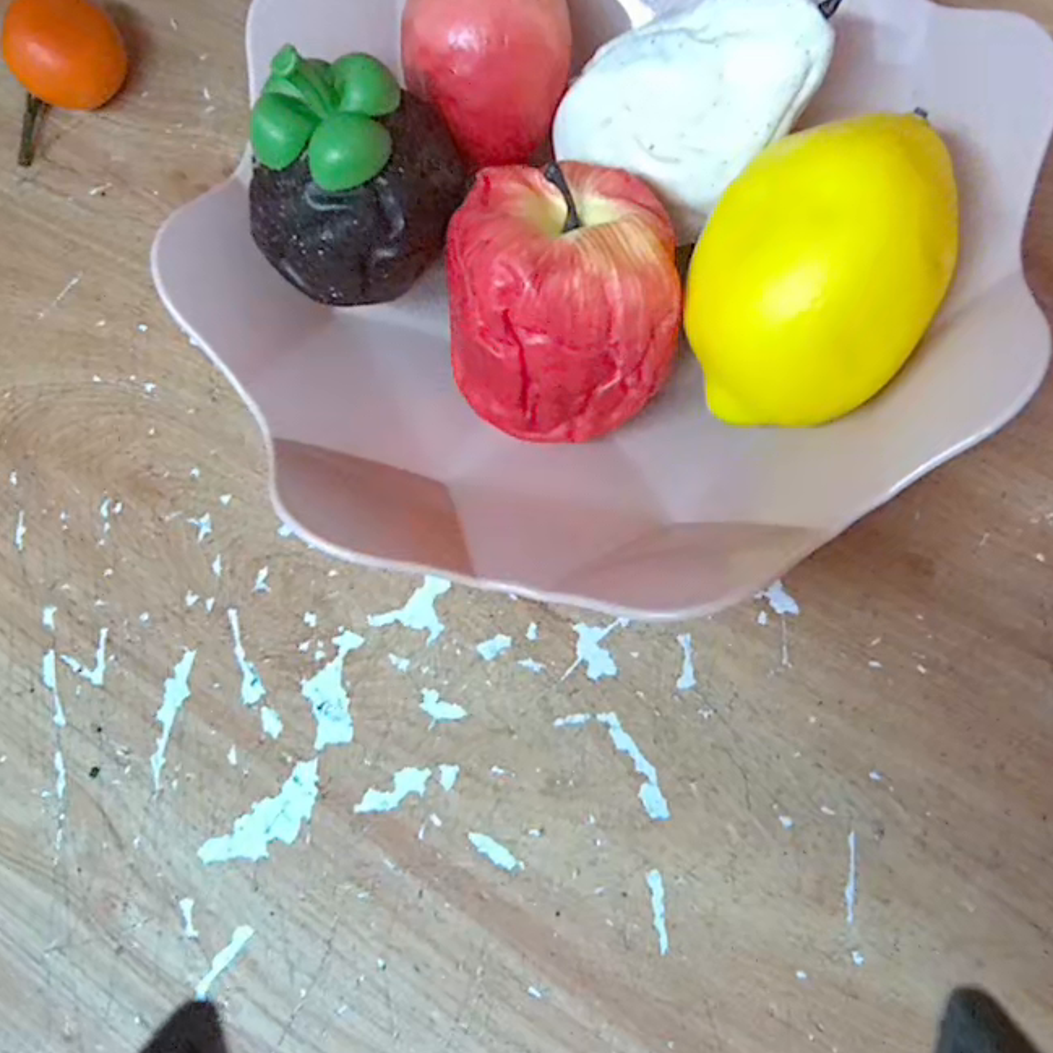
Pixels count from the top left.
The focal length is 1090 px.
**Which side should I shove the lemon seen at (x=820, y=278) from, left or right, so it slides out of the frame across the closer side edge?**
Left

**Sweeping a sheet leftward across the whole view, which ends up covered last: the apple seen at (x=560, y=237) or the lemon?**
The apple

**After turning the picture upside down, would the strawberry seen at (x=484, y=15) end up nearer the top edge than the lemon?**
No

